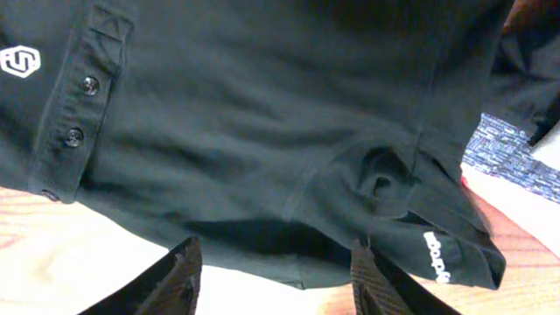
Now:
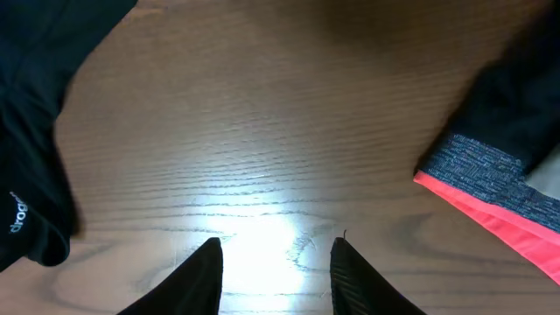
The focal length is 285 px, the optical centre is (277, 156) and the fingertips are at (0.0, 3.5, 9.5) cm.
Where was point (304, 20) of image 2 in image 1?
out of view
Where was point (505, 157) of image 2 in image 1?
[509, 128]
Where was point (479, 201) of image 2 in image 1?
[481, 174]
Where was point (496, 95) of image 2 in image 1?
[502, 64]
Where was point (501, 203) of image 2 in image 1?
[503, 176]
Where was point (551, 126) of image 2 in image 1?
[558, 96]
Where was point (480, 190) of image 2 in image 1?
[481, 162]
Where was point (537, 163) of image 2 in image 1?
[542, 135]
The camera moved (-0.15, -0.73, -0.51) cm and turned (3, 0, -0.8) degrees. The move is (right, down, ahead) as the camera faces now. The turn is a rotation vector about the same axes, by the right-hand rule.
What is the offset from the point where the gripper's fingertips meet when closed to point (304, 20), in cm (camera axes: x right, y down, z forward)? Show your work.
Same point in image 1: out of view, so can't triangulate
Estimated depth ~ 20.2 cm
Right of the camera = (x - centre x) * depth / focal length = (304 - 277) * 20.2 / 285 = 1.9 cm
Down from the camera = (y - centre y) * depth / focal length = (20 - 156) * 20.2 / 285 = -9.6 cm
Offset = (right, down, depth) - fingertips = (1.9, -9.6, 20.2) - (0.0, 3.5, 9.5) = (1.9, -13.1, 10.7) cm
Between the fingers? no
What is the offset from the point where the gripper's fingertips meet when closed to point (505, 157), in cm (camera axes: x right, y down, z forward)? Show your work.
Same point in image 1: (509, 128)
Lens distortion: small
Corrected for the turn = (509, 128) rotated by (-3, 0, 0.8) degrees = (508, 146)
Disparity in y = 146 - 157 = -11 px
Pixels from centre = 146 - 156 = -10 px
Depth = (focal length * move down - pixels from centre * move ahead) / disparity = (285 * (-0.73) - (-10) * (-0.51)) / (-11) = (-208.05 - 5.1) / (-11) = -213.15 / (-11) = 19.4 cm
Right of the camera ~ 15.7 cm
Down from the camera ~ 0.1 cm
Offset = (right, down, depth) - fingertips = (15.7, 0.1, 19.4) - (0.0, 3.5, 9.5) = (15.7, -3.4, 9.9) cm
Between the fingers? no
